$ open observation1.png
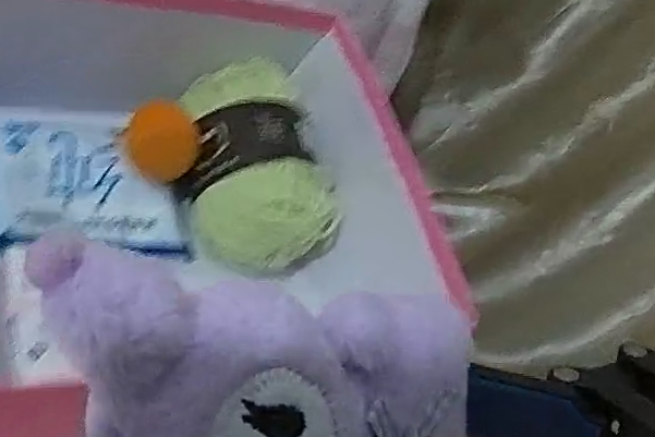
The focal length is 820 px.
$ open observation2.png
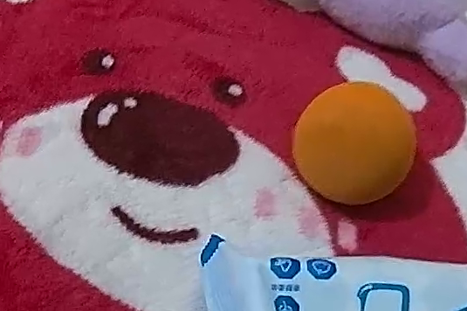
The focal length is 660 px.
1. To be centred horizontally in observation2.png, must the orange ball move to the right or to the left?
Left
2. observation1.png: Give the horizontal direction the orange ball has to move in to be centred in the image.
Right
